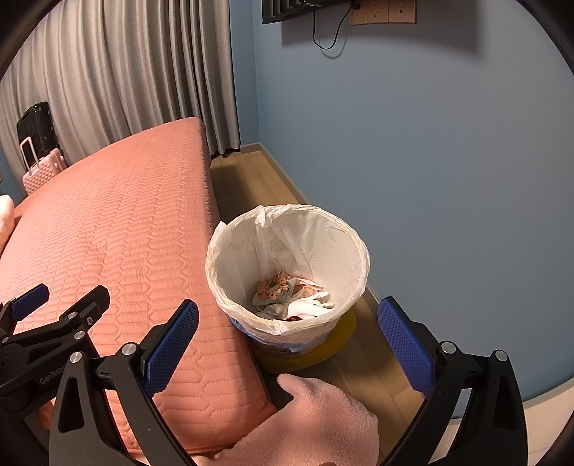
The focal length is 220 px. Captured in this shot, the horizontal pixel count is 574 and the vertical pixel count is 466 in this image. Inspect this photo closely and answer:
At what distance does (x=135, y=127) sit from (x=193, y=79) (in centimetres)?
54.9

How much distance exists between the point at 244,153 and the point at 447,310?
1701 millimetres

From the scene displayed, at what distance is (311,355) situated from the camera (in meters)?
0.487

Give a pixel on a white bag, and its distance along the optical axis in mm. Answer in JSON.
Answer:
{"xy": [287, 222], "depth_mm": 403}

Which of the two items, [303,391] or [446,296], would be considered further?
[446,296]

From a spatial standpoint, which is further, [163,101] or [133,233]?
[163,101]

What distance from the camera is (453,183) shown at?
0.345 metres

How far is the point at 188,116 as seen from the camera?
1.319 m

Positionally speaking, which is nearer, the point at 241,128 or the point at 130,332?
the point at 130,332

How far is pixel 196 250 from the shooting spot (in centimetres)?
34.6

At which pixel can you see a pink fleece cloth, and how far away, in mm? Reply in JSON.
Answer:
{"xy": [316, 419], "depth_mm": 177}

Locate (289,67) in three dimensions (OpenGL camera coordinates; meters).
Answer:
(0.011, 0.793, -0.795)

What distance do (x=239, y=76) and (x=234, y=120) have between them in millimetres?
368

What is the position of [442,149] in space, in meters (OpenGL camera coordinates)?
(0.316, 0.183, -0.342)

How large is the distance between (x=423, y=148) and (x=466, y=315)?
401 millimetres

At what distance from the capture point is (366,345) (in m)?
0.671

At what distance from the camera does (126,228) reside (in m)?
0.379

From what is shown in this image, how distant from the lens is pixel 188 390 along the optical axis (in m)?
0.195

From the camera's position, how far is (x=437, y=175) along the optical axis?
1.248 ft
